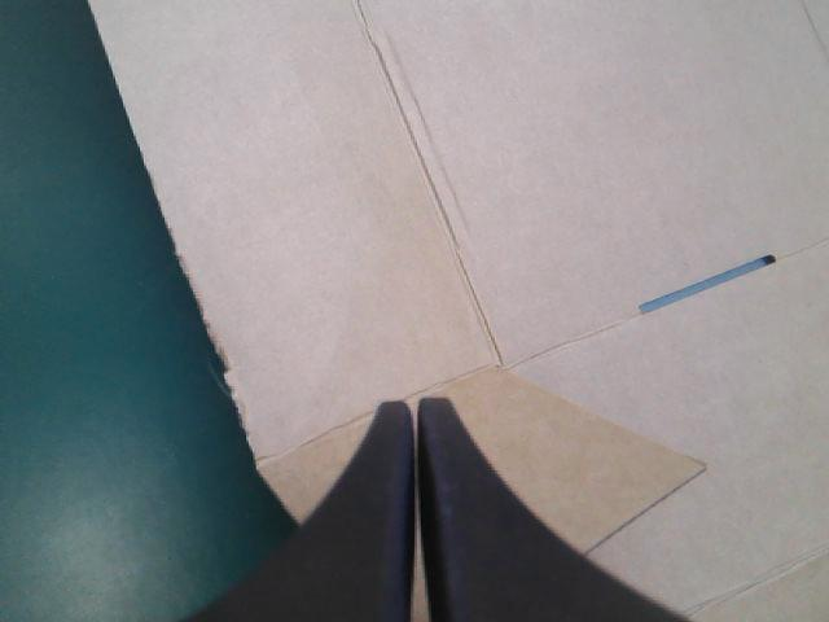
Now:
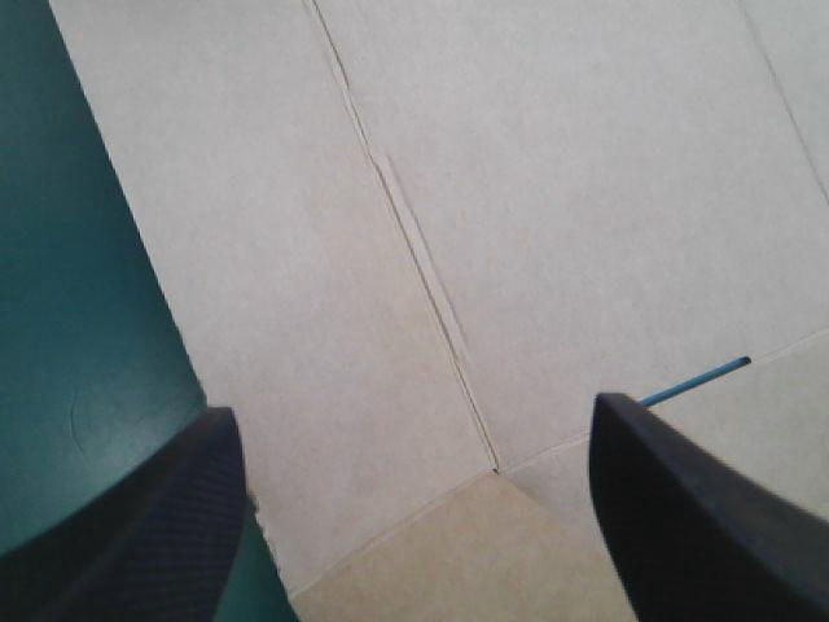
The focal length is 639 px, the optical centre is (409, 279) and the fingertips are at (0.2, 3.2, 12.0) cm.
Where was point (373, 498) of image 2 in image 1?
[360, 374]
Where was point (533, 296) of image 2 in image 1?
[541, 185]
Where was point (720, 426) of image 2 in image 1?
[749, 328]
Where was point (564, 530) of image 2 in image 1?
[576, 410]
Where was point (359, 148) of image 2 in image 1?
[357, 26]
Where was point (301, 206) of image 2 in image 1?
[291, 70]
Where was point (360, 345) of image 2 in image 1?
[351, 217]
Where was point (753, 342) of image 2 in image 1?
[776, 240]
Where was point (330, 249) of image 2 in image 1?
[322, 116]
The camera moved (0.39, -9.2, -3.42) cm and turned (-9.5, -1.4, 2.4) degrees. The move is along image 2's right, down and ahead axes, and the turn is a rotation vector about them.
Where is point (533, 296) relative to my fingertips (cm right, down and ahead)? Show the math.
In image 1: (541, 185)
Lens distortion: small
Corrected for the turn = (541, 185) rotated by (9.5, 1.4, -2.4) degrees = (557, 66)
Parallax in y = 66 - 296 = -230 px
Pixels from centre = 66 - 279 = -213 px
Depth = (focal length · move down - pixels from centre · move ahead) / parallax = (639 · (-9.2) - (-213) · (-3.42)) / (-230) = (-5878.8 - 728.46) / (-230) = -6607.26 / (-230) = 28.7 cm
Right of the camera = (x - centre x) · depth / focal length = (533 - 409) · 28.7 / 639 = 5.6 cm
Down from the camera = (y - centre y) · depth / focal length = (296 - 279) · 28.7 / 639 = 0.8 cm
From the fingertips = (right, down, depth) - fingertips = (5.6, 0.8, 28.7) - (0.2, 3.2, 12.0) = (5.4, -2.4, 16.7) cm
Between the fingers? no
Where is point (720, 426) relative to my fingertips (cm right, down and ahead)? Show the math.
In image 1: (749, 328)
Lens distortion: small
Corrected for the turn = (749, 328) rotated by (9.5, 1.4, -2.4) degrees = (770, 207)
Parallax in y = 207 - 426 = -219 px
Pixels from centre = 207 - 279 = -72 px
Depth = (focal length · move down - pixels from centre · move ahead) / parallax = (639 · (-9.2) - (-72) · (-3.42)) / (-219) = (-5878.8 - 246.24) / (-219) = -6125.04 / (-219) = 28.0 cm
Right of the camera = (x - centre x) · depth / focal length = (720 - 409) · 28.0 / 639 = 13.6 cm
Down from the camera = (y - centre y) · depth / focal length = (426 - 279) · 28.0 / 639 = 6.4 cm
From the fingertips = (right, down, depth) - fingertips = (13.6, 6.4, 28.0) - (0.2, 3.2, 12.0) = (13.4, 3.2, 16.0) cm
Between the fingers? no
